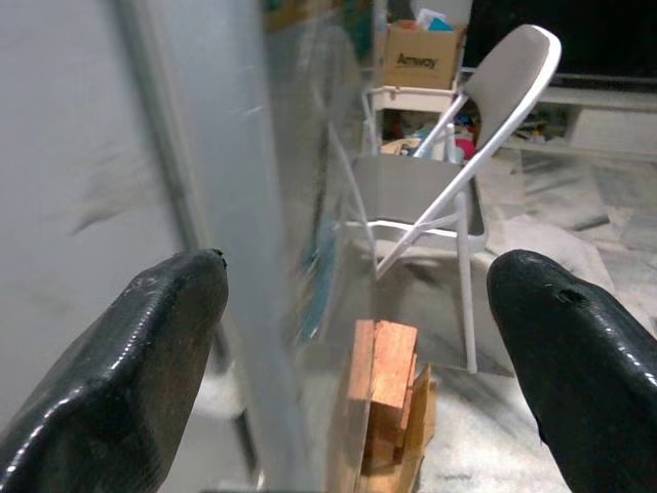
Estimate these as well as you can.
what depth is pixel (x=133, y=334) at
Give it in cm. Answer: 6.3 centimetres
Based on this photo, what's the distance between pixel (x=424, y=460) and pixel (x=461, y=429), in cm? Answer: 10.4 centimetres
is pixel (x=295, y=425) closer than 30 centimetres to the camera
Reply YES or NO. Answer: YES
